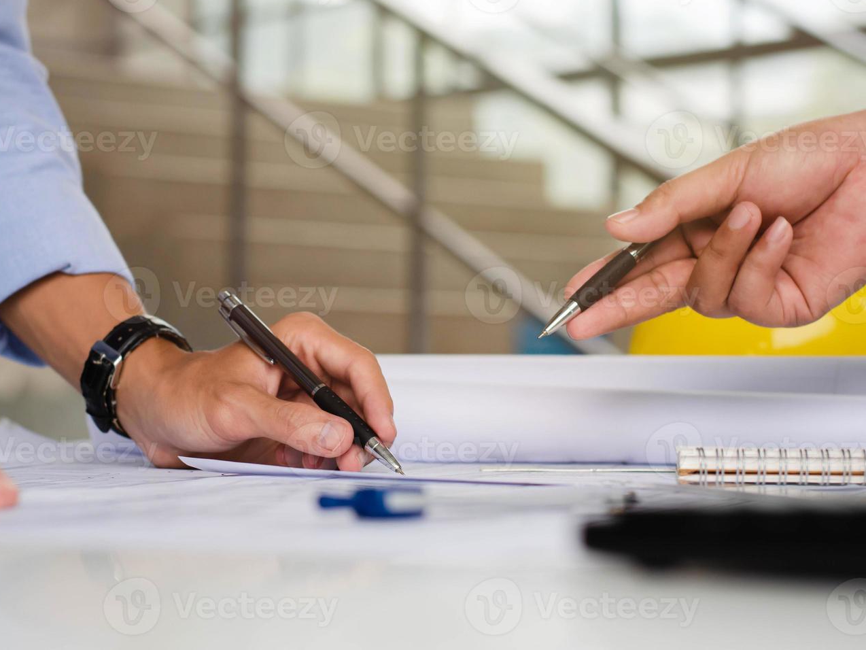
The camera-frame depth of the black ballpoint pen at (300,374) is 29 inches.
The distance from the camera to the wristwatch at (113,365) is 30 inches.
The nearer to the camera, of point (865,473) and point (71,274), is point (865,473).
